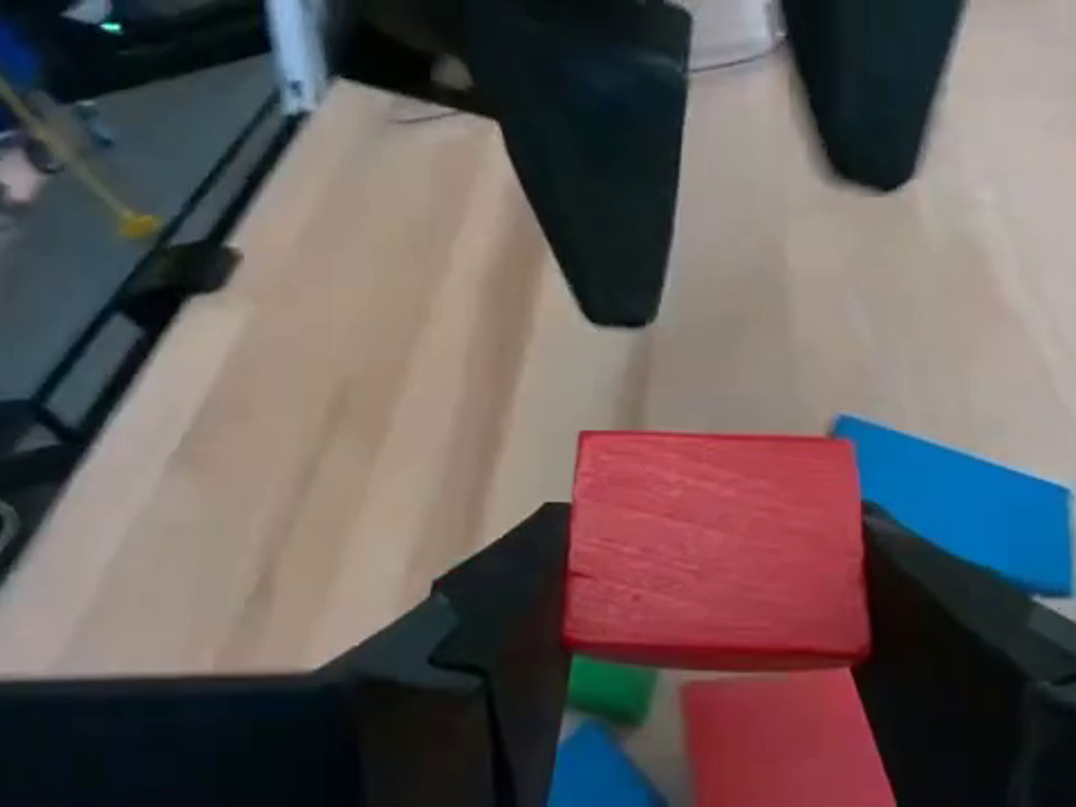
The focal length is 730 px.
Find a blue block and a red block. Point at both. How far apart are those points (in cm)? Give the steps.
Blue block: at (991, 514), depth ≈ 17.0 cm
Red block: at (718, 545), depth ≈ 9.4 cm
Difference across the image ≈ 7.2 cm
Depth difference = 17.0 − 9.4 = 7.6 cm
Total distance = √(difference across the image² + depth difference²) = √(7.2² + 7.6²) = 10.5 cm
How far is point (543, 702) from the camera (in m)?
0.08
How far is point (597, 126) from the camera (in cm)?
12.1
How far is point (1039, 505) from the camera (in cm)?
17.3
